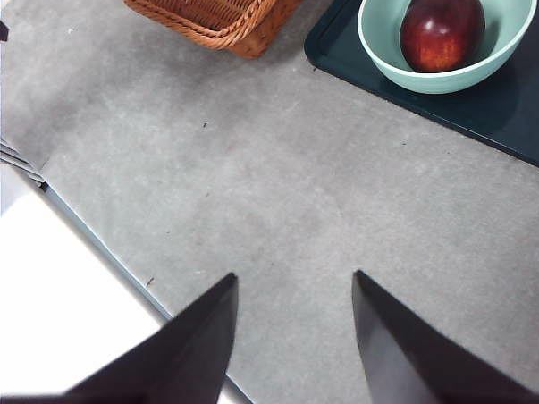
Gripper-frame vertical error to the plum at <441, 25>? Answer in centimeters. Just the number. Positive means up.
7.6

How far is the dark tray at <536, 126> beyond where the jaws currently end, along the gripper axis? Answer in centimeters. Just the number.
18.2

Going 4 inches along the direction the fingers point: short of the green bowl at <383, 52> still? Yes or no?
Yes

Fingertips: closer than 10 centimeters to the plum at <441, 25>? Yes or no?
No

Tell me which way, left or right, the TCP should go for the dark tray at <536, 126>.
right

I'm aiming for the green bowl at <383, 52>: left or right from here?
right

